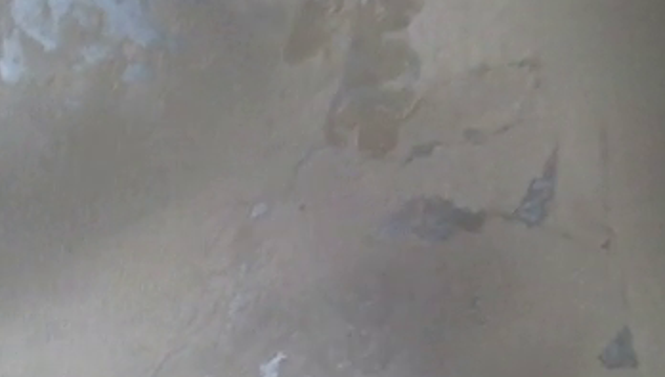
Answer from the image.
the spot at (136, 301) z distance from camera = 24 centimeters
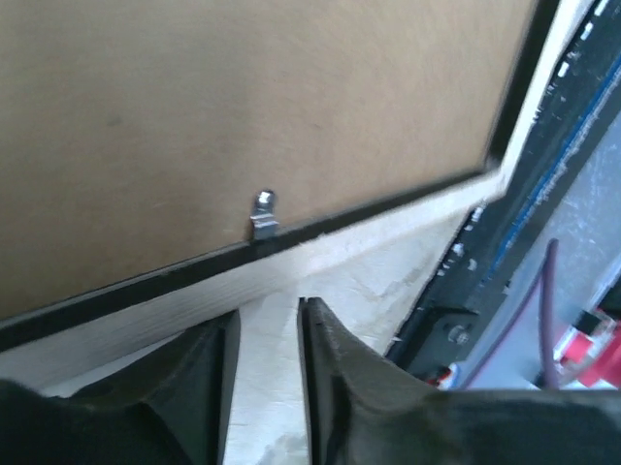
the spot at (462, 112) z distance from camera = 19 centimeters
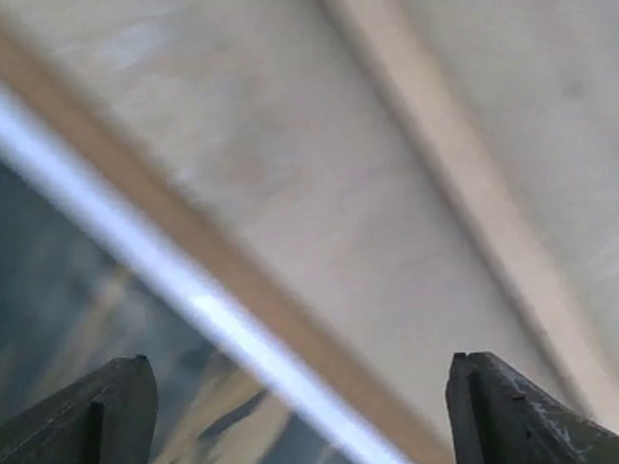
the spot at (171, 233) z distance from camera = 25 centimeters
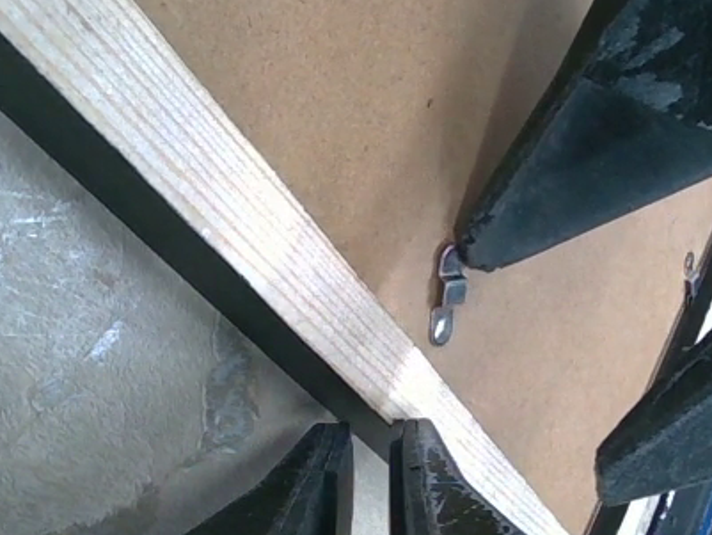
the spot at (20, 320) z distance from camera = 11 centimeters
